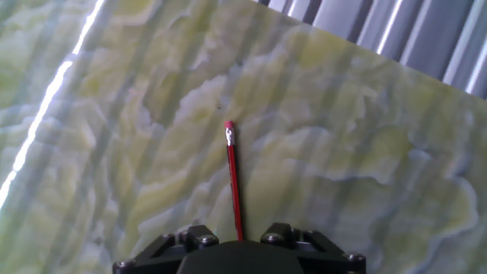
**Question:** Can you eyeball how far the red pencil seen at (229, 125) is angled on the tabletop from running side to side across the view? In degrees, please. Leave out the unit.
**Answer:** 84

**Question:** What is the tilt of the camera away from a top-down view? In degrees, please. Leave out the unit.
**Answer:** 2

